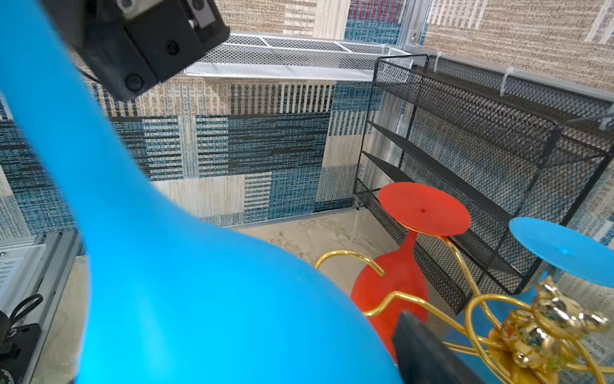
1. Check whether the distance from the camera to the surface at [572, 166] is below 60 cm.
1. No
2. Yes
2
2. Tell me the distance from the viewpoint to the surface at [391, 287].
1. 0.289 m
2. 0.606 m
1
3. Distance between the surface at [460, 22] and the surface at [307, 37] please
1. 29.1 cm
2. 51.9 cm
1
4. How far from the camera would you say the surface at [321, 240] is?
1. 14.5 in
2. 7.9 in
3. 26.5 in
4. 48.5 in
3
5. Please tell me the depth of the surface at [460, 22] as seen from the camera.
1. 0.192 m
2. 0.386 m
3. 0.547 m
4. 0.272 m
3
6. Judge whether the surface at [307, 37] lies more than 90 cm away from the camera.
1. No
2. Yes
1
